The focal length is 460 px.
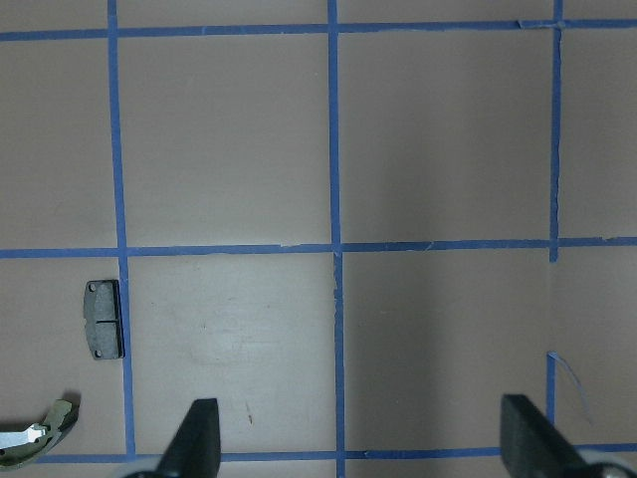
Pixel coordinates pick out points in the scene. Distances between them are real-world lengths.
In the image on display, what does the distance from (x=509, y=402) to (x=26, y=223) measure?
0.54m

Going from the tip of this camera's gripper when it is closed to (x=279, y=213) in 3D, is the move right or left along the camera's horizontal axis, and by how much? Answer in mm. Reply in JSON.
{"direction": "left", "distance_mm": 59}

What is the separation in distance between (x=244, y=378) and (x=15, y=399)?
263mm

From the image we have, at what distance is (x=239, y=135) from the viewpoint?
50.7cm

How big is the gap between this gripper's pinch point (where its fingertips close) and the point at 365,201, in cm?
36.7

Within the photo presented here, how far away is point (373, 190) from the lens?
511mm

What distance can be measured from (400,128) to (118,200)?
1.052 ft

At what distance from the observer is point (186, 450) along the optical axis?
0.11 meters

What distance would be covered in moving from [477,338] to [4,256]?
0.54m

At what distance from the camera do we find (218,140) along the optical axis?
50.7cm

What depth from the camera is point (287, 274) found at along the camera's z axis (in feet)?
1.69

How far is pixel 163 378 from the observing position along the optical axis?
1.717 feet

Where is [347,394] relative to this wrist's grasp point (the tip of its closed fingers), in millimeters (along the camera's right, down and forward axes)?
(18, 117, 364)

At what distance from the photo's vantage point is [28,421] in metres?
0.53

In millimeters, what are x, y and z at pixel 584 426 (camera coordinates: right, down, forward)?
(302, 213, 527)

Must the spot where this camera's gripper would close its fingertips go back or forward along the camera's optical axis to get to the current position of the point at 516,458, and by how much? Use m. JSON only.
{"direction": "back", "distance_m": 0.026}

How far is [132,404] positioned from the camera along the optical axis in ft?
1.72

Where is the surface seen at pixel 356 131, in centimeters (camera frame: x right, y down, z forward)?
(3.9, -12.0, 50.7)

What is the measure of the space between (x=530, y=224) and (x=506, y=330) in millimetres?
121

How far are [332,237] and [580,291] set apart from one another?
0.28m

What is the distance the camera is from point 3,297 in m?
0.52

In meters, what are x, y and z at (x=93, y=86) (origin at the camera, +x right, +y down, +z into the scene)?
(-0.249, -0.169, 0.503)
